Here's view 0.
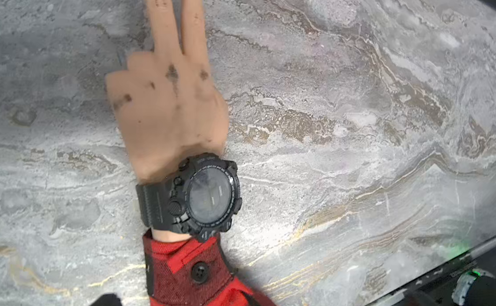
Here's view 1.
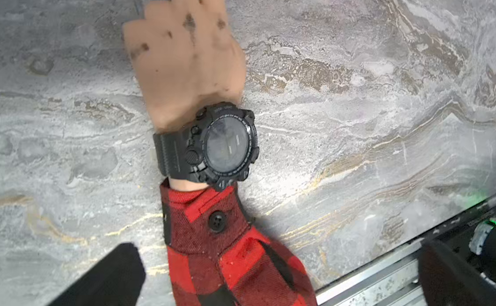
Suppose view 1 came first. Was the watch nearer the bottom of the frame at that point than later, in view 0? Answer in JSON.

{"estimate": "no"}

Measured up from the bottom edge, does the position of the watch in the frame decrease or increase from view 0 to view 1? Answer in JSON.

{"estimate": "increase"}

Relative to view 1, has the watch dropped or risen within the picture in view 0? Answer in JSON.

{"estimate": "dropped"}

